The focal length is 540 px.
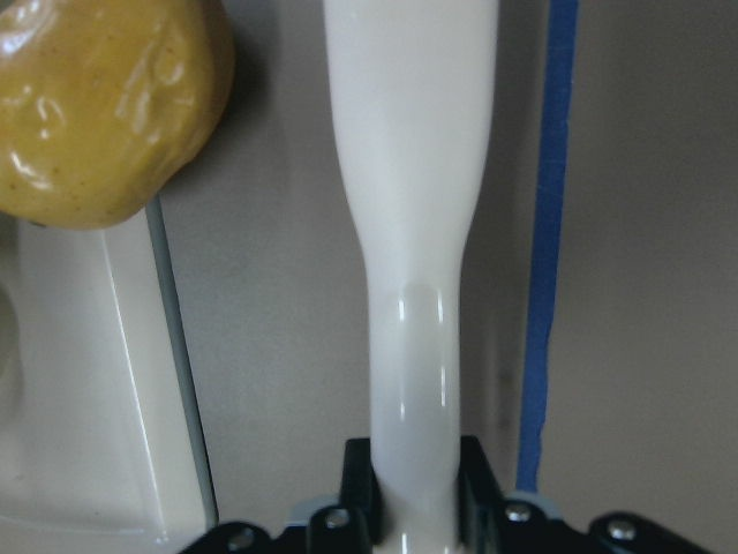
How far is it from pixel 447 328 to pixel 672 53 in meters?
0.134

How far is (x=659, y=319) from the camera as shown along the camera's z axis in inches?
7.93

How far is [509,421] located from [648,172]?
4.20 inches

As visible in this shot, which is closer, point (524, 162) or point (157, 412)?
point (524, 162)

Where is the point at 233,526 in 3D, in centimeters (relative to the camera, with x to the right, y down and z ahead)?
(-2.7, 4.9, 10.6)

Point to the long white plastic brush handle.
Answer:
(408, 232)

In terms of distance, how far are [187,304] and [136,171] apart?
6.6cm

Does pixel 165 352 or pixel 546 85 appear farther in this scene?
pixel 165 352

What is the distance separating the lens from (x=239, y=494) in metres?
0.224

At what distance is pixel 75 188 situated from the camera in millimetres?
151

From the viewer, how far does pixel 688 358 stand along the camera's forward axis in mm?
204

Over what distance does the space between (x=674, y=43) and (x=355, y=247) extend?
13.0 centimetres

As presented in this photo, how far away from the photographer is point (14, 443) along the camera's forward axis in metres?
0.220

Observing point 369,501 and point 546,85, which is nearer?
point 369,501

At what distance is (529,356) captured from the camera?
207mm

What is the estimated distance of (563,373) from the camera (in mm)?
207

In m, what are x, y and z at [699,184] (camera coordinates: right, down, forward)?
(0.118, -0.034, 0.191)

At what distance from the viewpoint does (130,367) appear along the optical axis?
0.695 ft
